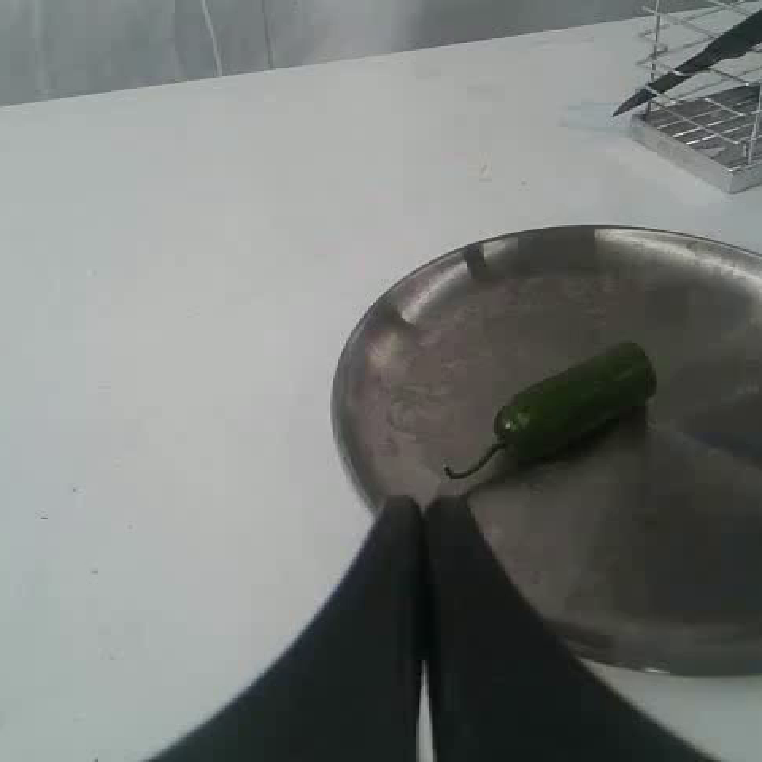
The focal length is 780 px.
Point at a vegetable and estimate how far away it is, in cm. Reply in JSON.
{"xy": [575, 405], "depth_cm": 31.0}
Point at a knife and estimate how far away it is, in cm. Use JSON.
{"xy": [702, 54], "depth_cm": 53.2}
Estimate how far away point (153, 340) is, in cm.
38.7
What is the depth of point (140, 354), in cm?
37.9
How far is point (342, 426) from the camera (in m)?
0.327
